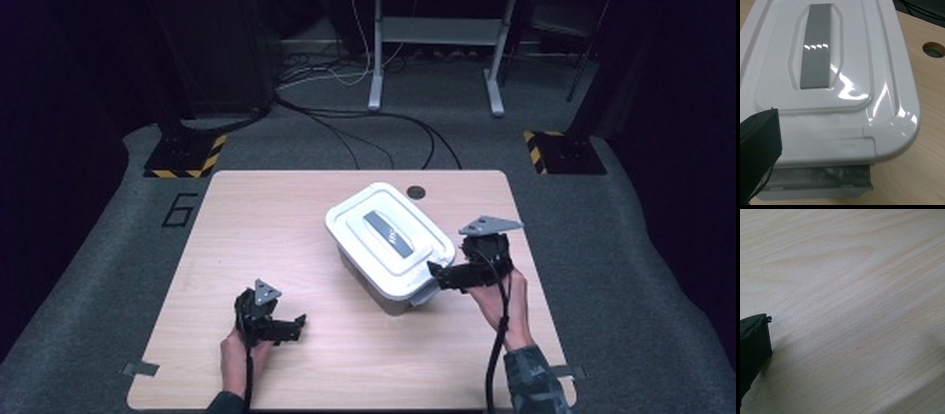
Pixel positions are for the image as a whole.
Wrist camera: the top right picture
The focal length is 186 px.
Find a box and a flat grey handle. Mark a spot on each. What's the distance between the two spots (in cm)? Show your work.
Box: pixel (779, 80), depth ≈ 16.7 cm
Flat grey handle: pixel (817, 47), depth ≈ 18.8 cm
Difference across the image ≈ 4.7 cm
Depth difference = 18.8 - 16.7 = 2.1 cm
Distance = sqrt(difference across the image^2 + depth difference^2) = sqrt(4.7^2 + 2.1^2) = 5.1 cm
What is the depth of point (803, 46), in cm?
19.0
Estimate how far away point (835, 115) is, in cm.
15.0
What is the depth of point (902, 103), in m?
0.148
